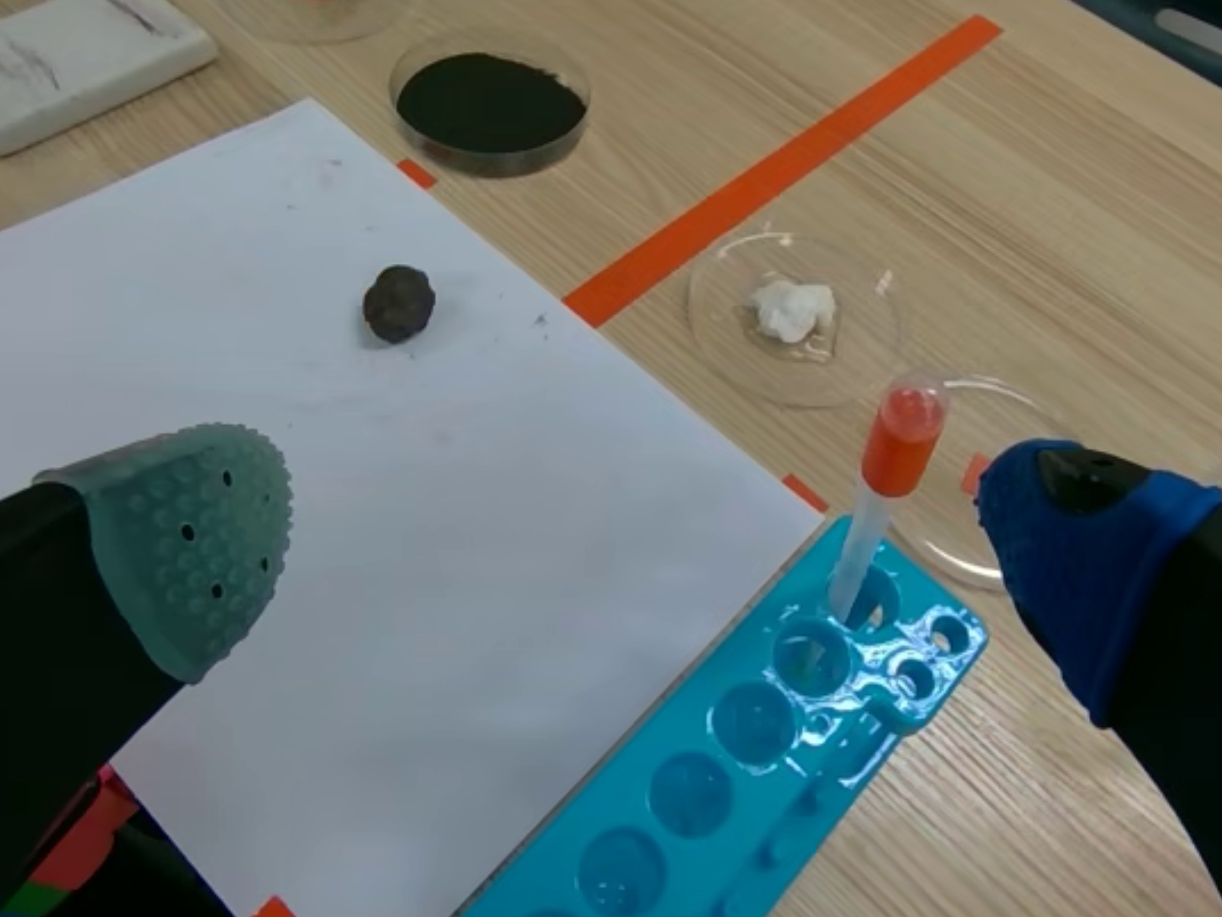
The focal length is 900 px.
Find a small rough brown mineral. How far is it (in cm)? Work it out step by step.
Location: (400, 297)
Endpoints: (373, 330), (426, 276)
Span in the image = √((426 − 373)² + (330 − 276)²) = 76 px
Physical span ≈ 2.8 cm
Distance = focal length × physical span ÷ span in the image = 900 × 2.8 ÷ 76 = 33.2 cm
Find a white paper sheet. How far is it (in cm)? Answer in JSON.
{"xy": [527, 537], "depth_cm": 30.2}
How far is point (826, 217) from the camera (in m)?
0.403
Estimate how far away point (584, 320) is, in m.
0.352
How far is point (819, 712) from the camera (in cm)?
26.5
